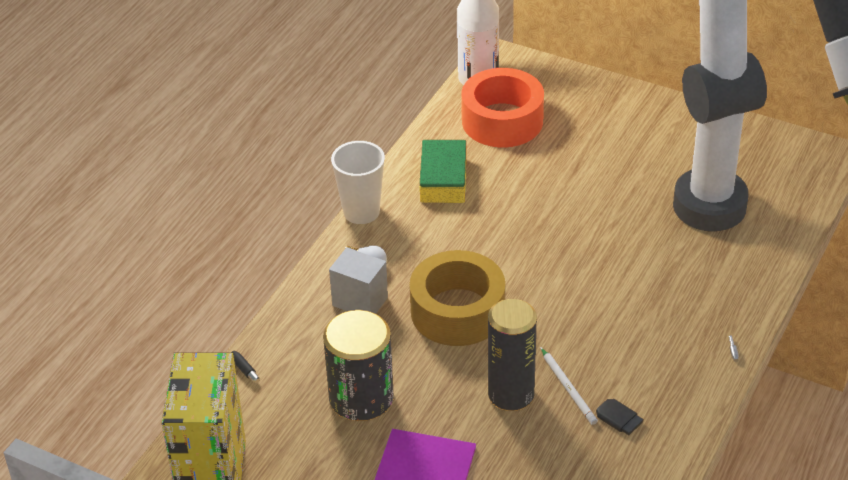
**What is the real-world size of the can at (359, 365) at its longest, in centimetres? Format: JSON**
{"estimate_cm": 13}

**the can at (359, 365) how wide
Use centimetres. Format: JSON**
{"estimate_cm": 7}

